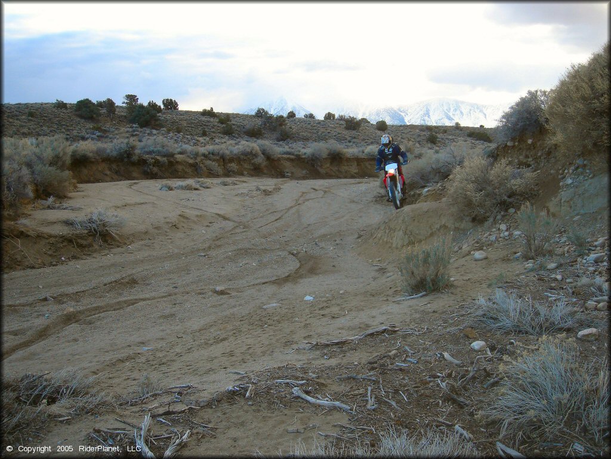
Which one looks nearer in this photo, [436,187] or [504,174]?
[504,174]

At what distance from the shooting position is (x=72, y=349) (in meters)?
5.29

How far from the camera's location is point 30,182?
11.6 meters

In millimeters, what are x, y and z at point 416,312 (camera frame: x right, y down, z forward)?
(1297, 968, 4977)

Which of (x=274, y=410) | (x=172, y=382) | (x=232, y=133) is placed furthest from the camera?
(x=232, y=133)

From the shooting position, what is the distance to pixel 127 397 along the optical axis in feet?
11.9

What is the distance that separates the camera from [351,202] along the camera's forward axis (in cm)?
1555

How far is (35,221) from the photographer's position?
9.55m

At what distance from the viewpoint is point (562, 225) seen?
659cm

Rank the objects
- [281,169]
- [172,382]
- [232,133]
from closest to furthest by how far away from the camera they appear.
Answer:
[172,382] < [281,169] < [232,133]

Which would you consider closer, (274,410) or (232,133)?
(274,410)

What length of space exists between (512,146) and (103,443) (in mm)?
9565

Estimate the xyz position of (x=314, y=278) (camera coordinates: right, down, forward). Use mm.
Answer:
(164, 935, 8070)

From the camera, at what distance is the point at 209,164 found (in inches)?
887

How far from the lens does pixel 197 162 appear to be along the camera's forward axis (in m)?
22.2

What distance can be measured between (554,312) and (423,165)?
10.3 m

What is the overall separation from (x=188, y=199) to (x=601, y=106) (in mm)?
12249

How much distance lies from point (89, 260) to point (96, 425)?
6.79 meters

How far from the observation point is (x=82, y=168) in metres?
18.8

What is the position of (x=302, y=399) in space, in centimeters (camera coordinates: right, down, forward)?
(-3, 130, 324)

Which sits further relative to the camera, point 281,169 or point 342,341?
point 281,169

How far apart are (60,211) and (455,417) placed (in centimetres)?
1064

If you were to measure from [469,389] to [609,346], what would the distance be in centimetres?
119
